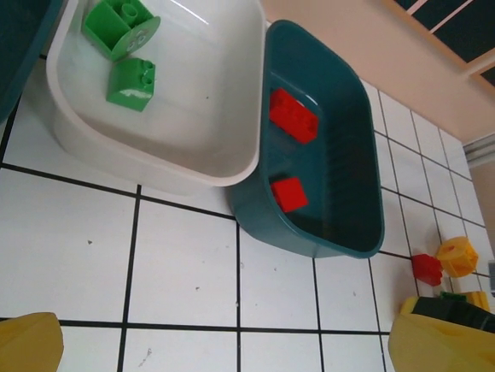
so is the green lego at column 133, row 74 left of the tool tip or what yes
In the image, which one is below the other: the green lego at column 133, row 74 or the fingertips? the fingertips
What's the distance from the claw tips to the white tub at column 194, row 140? approx. 10 inches
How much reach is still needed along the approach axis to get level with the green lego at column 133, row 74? approx. 9 inches
